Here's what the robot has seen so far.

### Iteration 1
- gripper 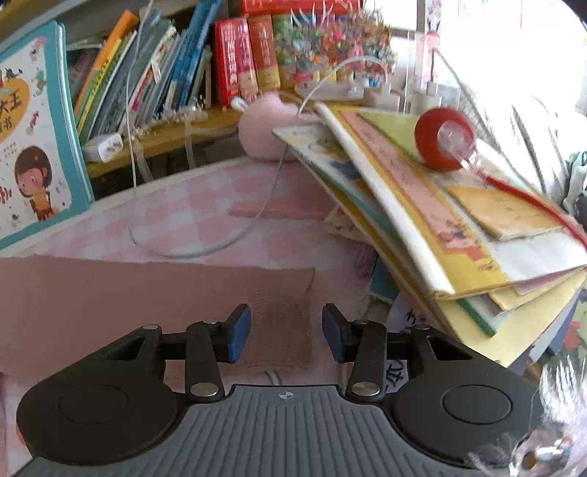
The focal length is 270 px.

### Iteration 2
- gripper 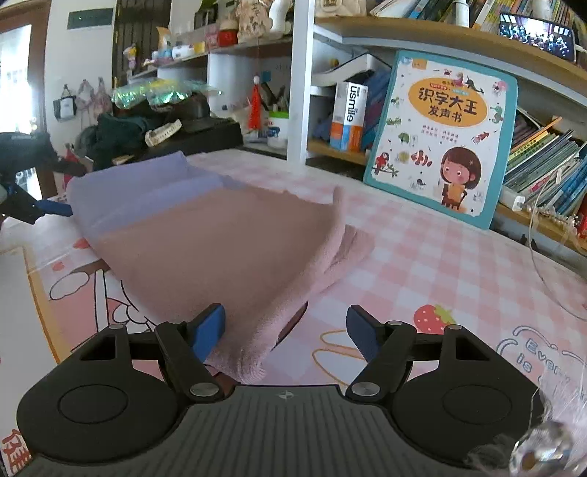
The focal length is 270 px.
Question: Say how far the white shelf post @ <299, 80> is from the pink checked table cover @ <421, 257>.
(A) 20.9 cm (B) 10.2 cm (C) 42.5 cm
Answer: C

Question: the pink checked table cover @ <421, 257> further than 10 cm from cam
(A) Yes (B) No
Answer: A

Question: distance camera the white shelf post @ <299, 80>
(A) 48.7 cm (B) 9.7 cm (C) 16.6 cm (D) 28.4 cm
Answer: A

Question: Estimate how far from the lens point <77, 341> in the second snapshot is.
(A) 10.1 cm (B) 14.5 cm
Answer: B

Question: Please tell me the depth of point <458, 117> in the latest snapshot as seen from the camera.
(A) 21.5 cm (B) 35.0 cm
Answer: B

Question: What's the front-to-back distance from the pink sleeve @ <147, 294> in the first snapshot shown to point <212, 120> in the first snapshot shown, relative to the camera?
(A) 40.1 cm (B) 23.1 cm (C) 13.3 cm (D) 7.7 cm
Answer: C

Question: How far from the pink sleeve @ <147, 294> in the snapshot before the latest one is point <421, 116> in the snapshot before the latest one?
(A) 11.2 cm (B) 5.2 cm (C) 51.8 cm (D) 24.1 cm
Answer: D

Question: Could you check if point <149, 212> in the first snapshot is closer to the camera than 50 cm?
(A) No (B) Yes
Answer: B

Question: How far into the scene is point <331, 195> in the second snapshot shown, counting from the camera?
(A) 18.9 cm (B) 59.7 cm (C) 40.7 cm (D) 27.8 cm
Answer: C

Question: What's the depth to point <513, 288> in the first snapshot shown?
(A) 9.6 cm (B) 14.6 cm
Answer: A

